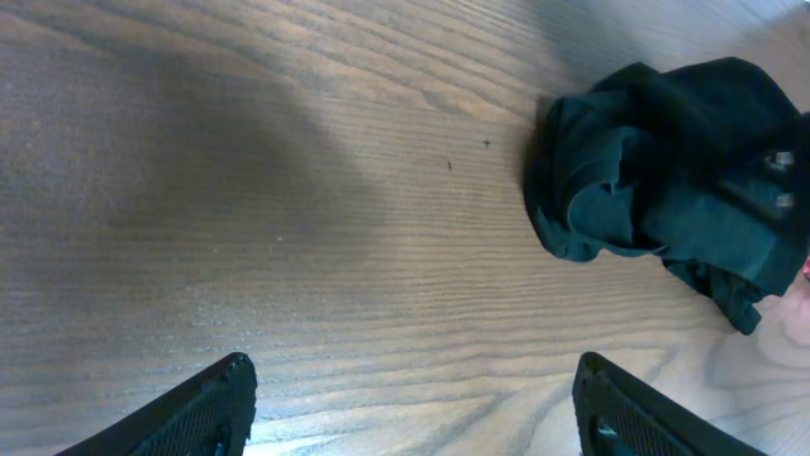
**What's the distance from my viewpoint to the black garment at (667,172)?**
Close to 261 mm.

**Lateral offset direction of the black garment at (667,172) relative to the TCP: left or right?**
Right, that's it.

